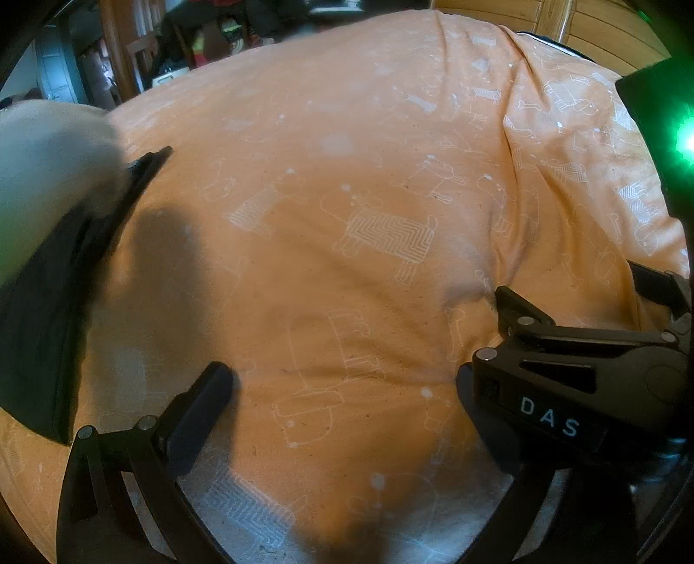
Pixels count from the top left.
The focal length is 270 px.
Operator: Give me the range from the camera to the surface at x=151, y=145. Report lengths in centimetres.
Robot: Around 24.5 centimetres
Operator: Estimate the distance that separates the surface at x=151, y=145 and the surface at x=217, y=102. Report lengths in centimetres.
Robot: Around 11.0 centimetres
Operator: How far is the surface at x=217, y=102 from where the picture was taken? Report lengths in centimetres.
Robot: Around 27.2 centimetres
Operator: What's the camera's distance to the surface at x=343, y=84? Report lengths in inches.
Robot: Around 9.8 inches
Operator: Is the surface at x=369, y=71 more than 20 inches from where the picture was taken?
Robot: No
